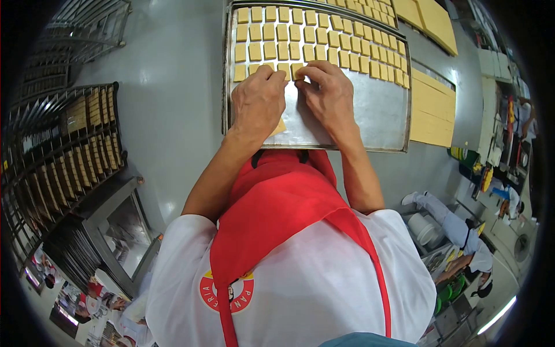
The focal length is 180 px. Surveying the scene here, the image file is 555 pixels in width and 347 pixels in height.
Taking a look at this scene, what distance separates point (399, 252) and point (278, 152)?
14.98 inches

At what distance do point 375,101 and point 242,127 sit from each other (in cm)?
30.5

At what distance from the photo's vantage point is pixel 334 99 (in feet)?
0.794

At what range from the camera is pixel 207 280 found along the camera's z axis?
0.178 metres

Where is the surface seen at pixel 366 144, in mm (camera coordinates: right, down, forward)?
(221, -80, 365)

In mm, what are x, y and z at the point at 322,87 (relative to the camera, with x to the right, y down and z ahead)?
(79, -143, 244)

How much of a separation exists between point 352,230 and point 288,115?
244 mm

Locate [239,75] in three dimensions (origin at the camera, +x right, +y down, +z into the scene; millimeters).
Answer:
(-60, -194, 289)

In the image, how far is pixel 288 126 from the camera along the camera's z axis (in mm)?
346

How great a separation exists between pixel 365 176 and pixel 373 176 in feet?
0.104

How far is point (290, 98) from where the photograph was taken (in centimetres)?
32.3

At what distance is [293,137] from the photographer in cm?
35.6

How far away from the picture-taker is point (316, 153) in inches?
22.61

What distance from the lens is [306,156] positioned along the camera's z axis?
479mm

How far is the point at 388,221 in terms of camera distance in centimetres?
28.8

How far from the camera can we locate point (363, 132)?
0.354 meters
